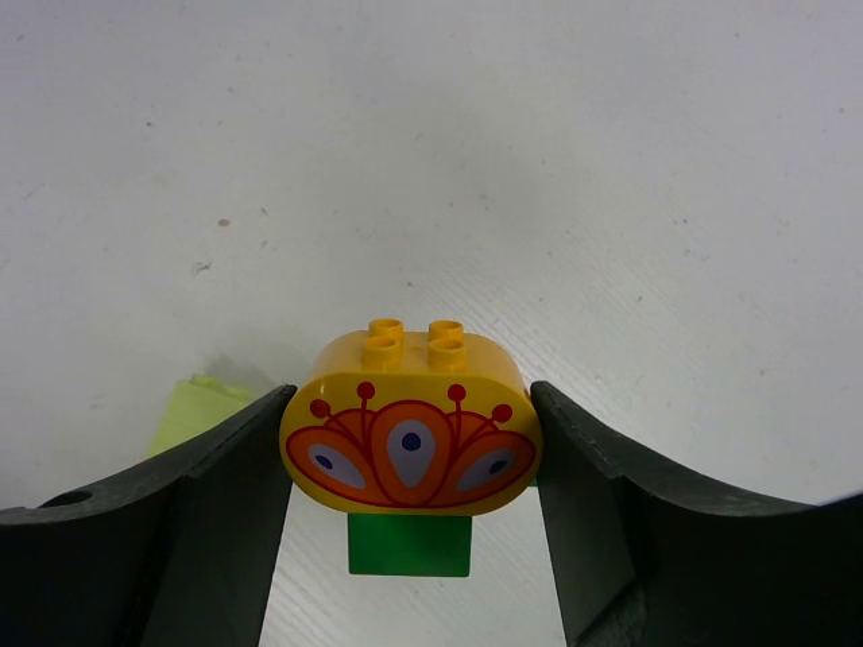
How far should the jaws open to grab the pale yellow-and-orange lego at pixel (406, 423)? -> 5.9 centimeters
Distance of the pale yellow-and-orange lego at pixel (406, 423) from the lens? -> 12.1 centimeters
